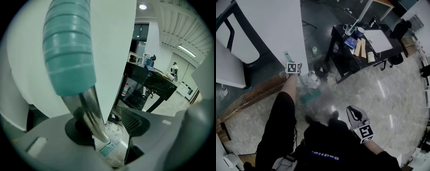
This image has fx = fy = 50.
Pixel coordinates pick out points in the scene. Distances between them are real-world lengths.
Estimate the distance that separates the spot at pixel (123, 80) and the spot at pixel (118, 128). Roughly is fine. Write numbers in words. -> twenty-two inches
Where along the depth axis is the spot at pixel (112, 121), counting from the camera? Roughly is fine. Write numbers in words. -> twenty inches
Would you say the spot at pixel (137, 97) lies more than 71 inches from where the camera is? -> no
